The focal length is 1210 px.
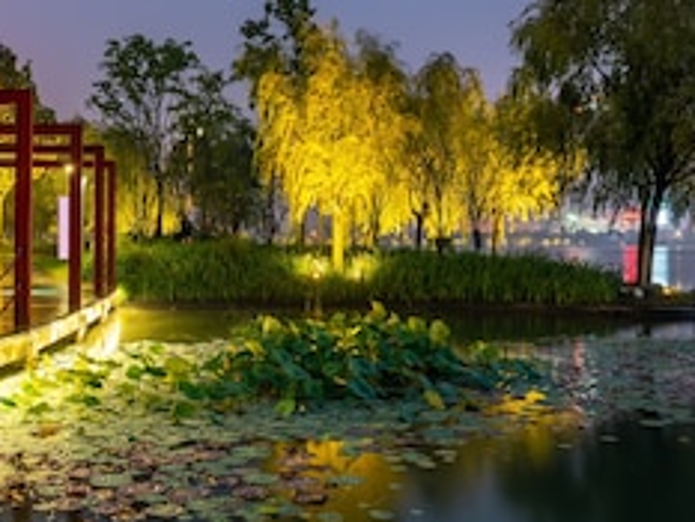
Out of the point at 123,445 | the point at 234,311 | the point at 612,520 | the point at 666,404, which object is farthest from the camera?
the point at 234,311

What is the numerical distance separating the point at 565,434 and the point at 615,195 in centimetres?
1929

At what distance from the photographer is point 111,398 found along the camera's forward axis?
40.5 ft

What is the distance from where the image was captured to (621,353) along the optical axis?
743 inches

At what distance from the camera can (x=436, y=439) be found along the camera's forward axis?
10.9 m

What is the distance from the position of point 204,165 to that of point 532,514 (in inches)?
1501

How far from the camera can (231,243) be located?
94.7 ft

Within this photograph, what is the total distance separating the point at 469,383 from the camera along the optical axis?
14.2 metres

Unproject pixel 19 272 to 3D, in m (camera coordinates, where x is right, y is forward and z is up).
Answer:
(-4.27, 15.45, -0.16)

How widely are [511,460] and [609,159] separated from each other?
19478 millimetres

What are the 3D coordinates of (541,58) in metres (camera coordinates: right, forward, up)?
(4.43, 28.57, 4.72)

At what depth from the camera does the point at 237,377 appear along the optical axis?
12663 mm

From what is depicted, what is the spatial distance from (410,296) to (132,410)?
1598 cm

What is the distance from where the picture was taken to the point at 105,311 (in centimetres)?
2098

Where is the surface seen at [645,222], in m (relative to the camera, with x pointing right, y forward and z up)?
(6.89, 29.36, 0.94)

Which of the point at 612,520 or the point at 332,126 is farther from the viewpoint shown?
the point at 332,126

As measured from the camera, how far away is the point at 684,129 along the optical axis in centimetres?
2742

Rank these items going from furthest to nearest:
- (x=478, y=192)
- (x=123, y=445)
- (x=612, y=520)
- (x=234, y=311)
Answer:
(x=478, y=192) → (x=234, y=311) → (x=123, y=445) → (x=612, y=520)

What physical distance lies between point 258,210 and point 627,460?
38666mm

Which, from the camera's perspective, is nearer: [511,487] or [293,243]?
[511,487]

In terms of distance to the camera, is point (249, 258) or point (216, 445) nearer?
point (216, 445)

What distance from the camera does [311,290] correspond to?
27489 mm

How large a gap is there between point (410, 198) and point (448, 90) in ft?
9.91
